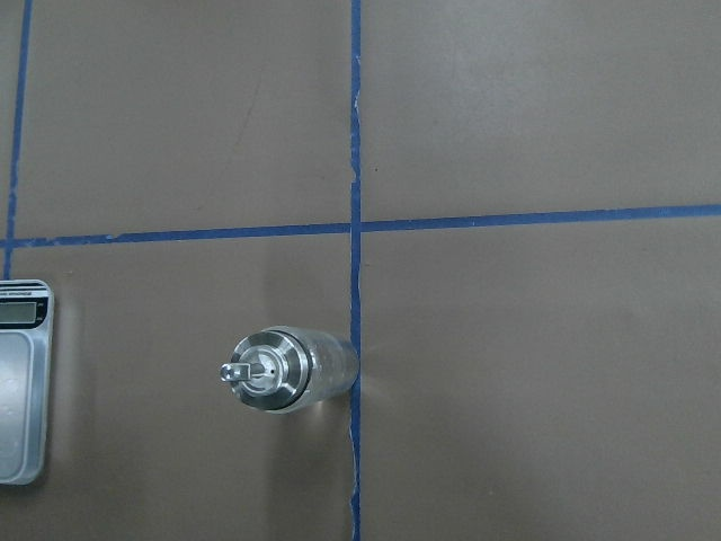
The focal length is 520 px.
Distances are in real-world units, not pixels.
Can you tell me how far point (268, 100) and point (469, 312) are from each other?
0.984ft

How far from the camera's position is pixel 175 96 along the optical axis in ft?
1.86

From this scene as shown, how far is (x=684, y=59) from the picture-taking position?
479 mm

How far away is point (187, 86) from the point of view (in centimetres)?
56.5

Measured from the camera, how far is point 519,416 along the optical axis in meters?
0.46

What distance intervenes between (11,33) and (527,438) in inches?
28.60

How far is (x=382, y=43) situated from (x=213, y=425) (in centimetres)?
41.9

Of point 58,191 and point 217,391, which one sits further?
point 58,191

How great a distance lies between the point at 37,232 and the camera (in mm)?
574

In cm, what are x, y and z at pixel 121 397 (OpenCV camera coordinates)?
(-24.6, 13.1, 53.1)

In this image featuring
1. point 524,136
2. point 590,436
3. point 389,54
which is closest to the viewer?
point 590,436

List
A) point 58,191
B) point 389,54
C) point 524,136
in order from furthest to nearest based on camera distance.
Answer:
point 58,191 → point 389,54 → point 524,136

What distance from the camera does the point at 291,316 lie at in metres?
0.51

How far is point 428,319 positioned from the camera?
1.604ft

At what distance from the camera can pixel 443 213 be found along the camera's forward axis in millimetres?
500

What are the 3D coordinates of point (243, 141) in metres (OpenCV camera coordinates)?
(-0.124, -0.133, 0.546)

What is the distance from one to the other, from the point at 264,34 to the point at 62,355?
0.40 meters

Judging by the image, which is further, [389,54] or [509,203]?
[389,54]

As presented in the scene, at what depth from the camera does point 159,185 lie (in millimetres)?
556

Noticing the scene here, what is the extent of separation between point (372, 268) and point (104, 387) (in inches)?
11.93

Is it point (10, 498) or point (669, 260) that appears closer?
point (669, 260)

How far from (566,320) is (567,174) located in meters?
0.14

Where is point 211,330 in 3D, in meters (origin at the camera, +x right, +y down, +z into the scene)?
(-0.152, 0.062, 0.524)
